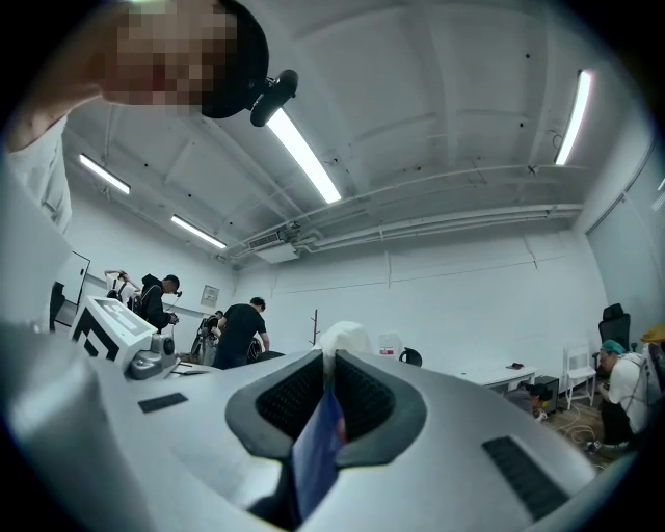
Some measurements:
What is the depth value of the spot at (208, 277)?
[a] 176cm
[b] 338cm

[b]

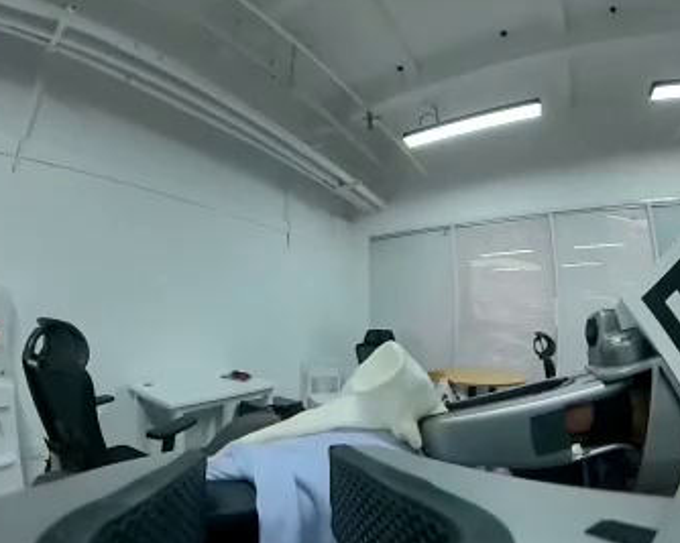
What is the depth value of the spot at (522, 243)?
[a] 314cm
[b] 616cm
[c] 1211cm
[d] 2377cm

[a]

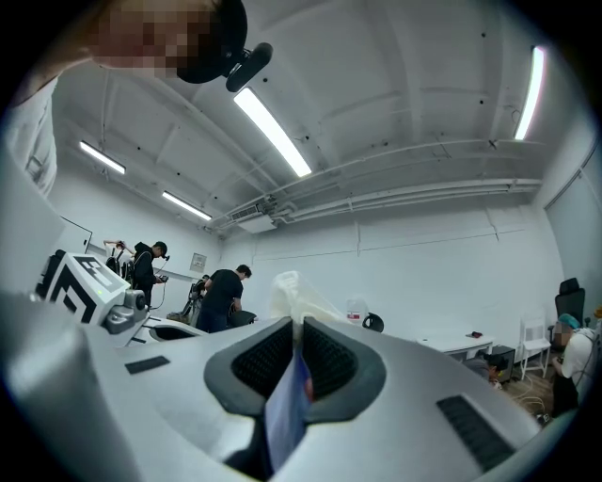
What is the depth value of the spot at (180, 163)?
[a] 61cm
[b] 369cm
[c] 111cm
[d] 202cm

[d]

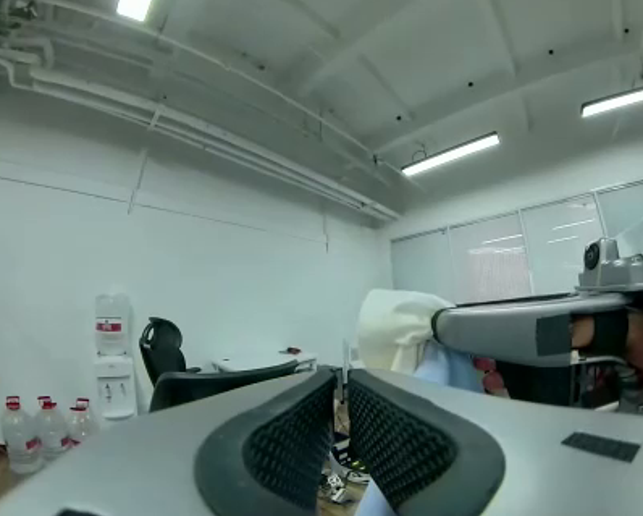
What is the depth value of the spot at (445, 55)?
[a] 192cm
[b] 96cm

[a]

